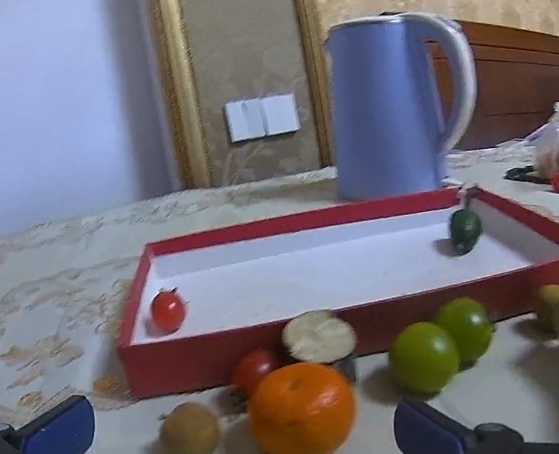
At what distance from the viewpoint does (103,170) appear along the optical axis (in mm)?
1017

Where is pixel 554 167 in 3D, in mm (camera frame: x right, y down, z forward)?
(373, -91, 549)

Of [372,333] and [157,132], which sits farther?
[157,132]

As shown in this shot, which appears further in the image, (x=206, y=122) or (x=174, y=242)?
(x=206, y=122)

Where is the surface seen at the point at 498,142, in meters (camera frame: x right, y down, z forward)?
(0.684, -0.279, 1.329)

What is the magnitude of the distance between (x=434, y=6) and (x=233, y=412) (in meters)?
1.436

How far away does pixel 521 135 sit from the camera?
1386mm

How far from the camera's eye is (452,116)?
0.521m

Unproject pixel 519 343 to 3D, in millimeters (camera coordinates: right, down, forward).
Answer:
(139, 62, 235)

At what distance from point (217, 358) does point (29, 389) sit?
13.2 cm

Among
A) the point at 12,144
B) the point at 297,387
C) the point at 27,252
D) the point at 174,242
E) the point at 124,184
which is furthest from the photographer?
the point at 124,184

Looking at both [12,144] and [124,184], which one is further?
[124,184]

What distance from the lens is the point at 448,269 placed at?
0.345m

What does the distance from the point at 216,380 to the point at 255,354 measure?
0.103 feet

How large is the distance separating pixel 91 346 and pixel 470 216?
31.4 cm

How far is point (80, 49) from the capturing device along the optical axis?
0.945 metres

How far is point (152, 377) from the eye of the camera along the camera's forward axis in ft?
0.755

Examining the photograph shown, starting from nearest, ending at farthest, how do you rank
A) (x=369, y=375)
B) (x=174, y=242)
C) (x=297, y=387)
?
(x=297, y=387)
(x=369, y=375)
(x=174, y=242)

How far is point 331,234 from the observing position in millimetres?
424

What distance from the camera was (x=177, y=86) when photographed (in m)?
0.957

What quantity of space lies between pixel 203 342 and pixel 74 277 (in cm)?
27.5

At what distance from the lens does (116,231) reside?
581 mm

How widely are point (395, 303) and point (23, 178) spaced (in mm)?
959
